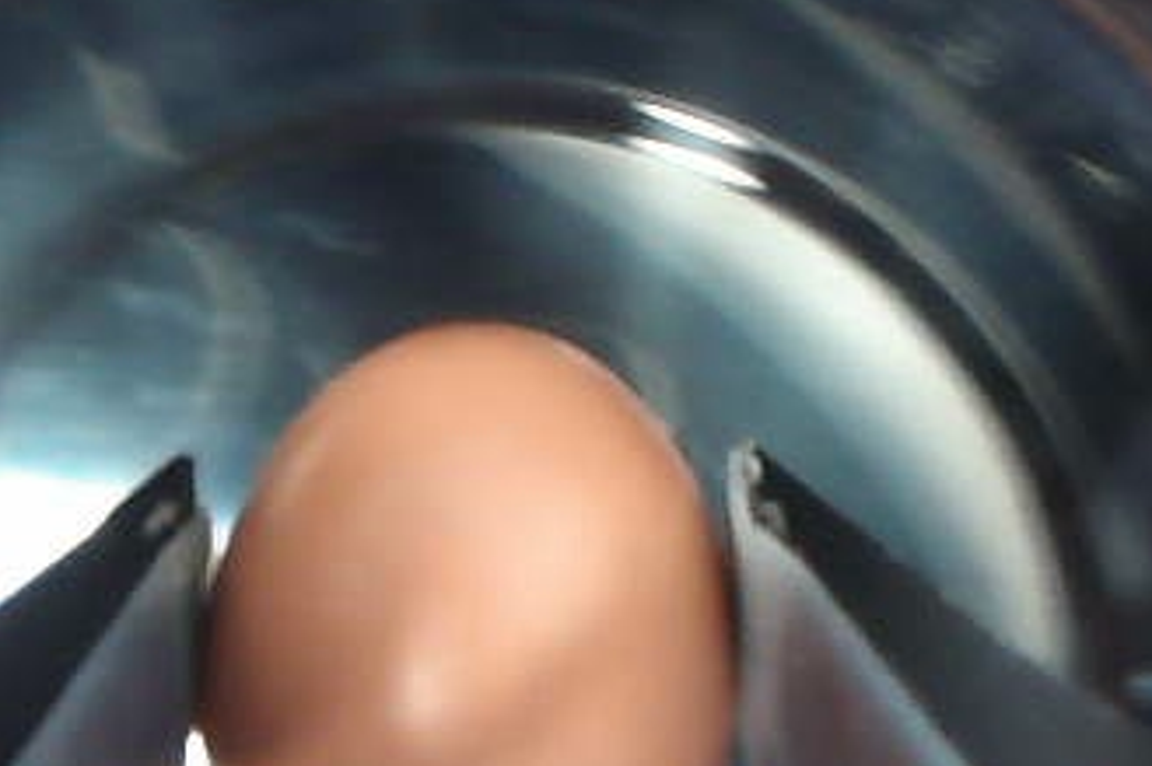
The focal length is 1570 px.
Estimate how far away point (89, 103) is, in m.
0.178
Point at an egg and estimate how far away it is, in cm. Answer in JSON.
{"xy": [467, 673], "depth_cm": 10.5}
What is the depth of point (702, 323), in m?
0.181
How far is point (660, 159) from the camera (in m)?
0.184
